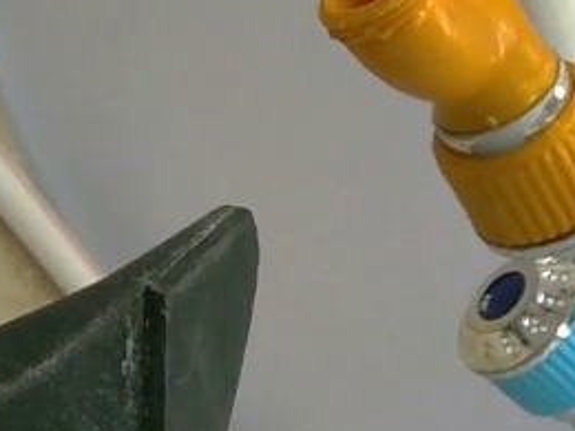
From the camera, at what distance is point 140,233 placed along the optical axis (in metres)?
0.73

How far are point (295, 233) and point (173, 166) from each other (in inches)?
3.76

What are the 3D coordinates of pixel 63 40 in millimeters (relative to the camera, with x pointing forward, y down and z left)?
(681, -118, 146)

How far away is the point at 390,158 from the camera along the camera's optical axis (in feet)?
2.16

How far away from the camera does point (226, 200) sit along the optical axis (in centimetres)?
70.3

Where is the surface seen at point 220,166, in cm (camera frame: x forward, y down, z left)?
(69.3, -3.5, 4.4)

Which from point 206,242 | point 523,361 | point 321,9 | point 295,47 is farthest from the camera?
point 295,47

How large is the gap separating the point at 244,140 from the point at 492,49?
0.52m

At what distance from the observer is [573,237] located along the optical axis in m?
0.19

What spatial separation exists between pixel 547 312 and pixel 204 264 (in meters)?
0.12

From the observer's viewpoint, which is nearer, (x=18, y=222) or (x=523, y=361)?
(x=523, y=361)

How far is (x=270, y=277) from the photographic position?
0.72m

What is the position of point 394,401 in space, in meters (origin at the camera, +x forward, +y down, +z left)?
(0.741, 0.139, -0.083)

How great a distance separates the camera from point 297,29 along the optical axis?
63.7cm

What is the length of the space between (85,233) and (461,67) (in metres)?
0.60

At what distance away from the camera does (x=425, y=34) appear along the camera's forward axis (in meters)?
0.15

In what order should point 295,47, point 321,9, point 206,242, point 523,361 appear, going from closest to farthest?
point 206,242
point 321,9
point 523,361
point 295,47

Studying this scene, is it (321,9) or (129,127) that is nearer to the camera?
(321,9)

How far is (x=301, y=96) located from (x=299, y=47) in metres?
0.03

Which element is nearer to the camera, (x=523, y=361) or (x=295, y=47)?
(x=523, y=361)

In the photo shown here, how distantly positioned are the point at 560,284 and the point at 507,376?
26 mm

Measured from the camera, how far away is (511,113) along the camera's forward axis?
177 mm

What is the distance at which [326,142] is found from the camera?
66.5 cm
